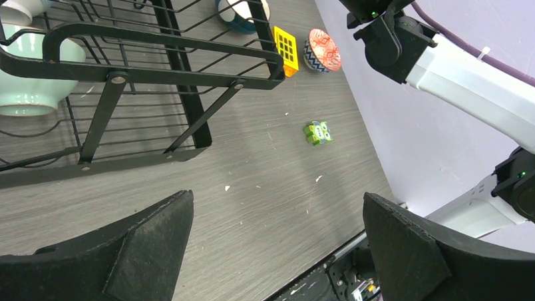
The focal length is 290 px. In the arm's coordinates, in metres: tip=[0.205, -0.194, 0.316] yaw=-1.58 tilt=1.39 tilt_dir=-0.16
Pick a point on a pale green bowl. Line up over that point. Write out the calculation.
Pale green bowl: at (30, 96)
Where the gripper would land: (126, 259)
Gap right in the image: about -0.138 m
Gap up in the image: about 0.132 m
Image right, in the arm's axes = (cos(yaw), sin(yaw)) = (cos(-1.58), sin(-1.58)) = (-0.009, -1.000)
Image up, in the arm's axes = (-sin(yaw), cos(yaw)) = (1.000, -0.009)
Move = gap right * image right + gap up * image up = -0.138 * (-0.009, -1.000) + 0.132 * (1.000, -0.009) = (0.133, 0.137) m
New position = tip + move = (0.205, -0.194) + (0.133, 0.137) = (0.338, -0.057) m
Distance to move = sqrt(0.133^2 + 0.137^2) = 0.191 m
Already lined up (within 0.02 m)? 0.191 >= 0.02, so no
